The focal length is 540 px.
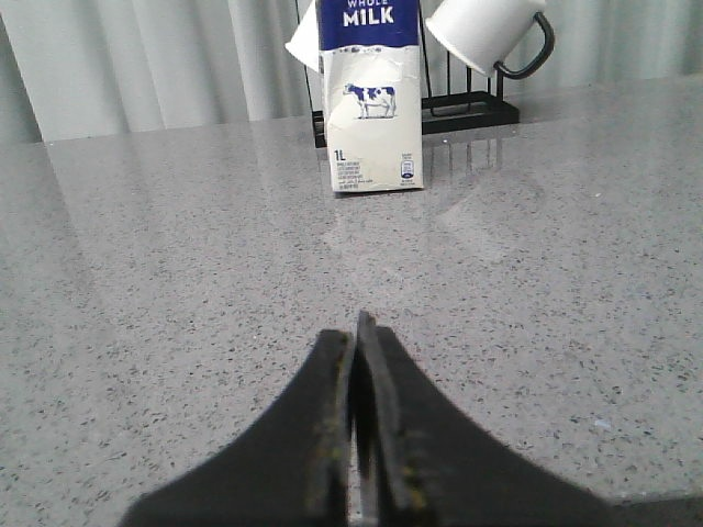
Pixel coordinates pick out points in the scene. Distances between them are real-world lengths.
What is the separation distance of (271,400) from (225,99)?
59.3 cm

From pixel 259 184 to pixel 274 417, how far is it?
421 millimetres

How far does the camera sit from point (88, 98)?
0.722 metres

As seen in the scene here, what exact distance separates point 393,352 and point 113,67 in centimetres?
73.8

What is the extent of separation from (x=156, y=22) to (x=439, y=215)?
1.652ft

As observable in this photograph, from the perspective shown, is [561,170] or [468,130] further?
[468,130]

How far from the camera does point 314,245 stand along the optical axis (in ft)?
1.172

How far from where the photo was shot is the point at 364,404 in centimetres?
10.3

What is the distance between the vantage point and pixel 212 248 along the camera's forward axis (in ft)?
1.212

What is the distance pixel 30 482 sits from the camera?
0.198m

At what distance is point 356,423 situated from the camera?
11.0 centimetres

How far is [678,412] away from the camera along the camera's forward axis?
19.9cm

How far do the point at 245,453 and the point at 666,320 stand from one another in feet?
0.791

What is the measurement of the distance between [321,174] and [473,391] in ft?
1.031

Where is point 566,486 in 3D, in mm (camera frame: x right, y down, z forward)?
(23, 26, 58)

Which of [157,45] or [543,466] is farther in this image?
[157,45]

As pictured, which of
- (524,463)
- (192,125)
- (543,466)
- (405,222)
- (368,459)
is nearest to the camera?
(524,463)

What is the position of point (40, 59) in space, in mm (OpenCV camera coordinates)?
(-397, -231, 696)

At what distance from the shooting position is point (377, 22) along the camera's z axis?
379 millimetres

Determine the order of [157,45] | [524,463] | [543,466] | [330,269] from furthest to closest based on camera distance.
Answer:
1. [157,45]
2. [330,269]
3. [543,466]
4. [524,463]

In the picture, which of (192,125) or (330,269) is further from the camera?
(192,125)

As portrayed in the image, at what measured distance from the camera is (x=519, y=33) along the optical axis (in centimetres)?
53.6

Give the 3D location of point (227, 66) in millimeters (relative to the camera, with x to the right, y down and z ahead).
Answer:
(-165, -233, 723)
